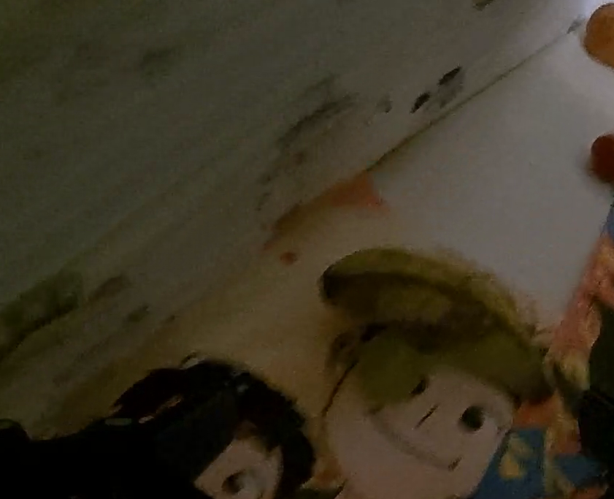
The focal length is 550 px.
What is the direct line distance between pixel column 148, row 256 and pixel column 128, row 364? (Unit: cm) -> 7.7 cm.
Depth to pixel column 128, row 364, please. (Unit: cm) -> 20.2 cm.
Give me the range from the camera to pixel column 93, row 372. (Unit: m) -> 0.151 m.
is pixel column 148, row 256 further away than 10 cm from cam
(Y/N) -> Y.
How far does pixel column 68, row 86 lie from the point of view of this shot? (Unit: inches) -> 3.7 in.
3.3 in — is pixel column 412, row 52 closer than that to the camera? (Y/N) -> N.
